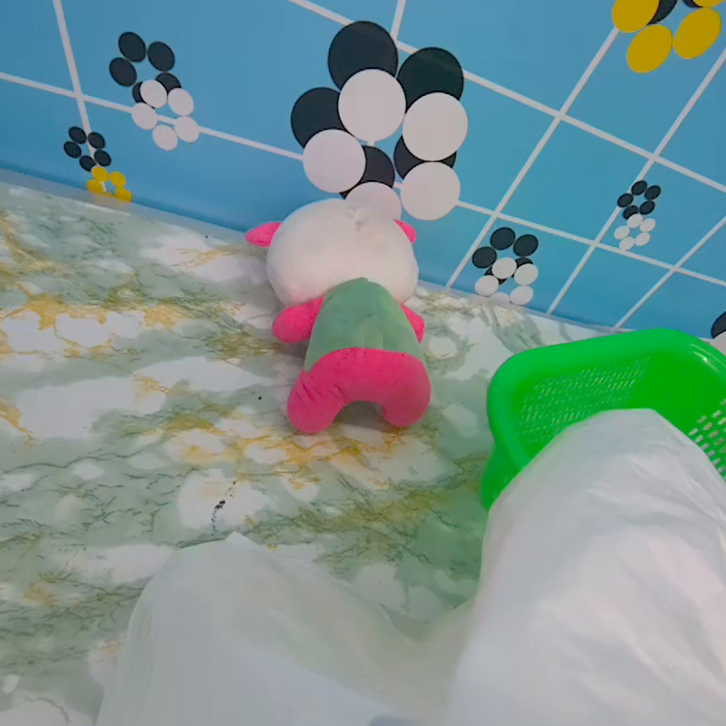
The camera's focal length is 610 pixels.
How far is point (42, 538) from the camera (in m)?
0.356
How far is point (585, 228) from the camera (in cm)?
58.8
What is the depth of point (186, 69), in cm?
47.6
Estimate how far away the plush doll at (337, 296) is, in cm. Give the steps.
Physical span ≈ 15.9 cm
Edges: (327, 200), (348, 402)
Apparent span = √((348 − 327)² + (402 − 200)²) = 203 px
Distance = focal length × physical span / apparent span = 610 × 15.9 / 203 = 47.8 cm
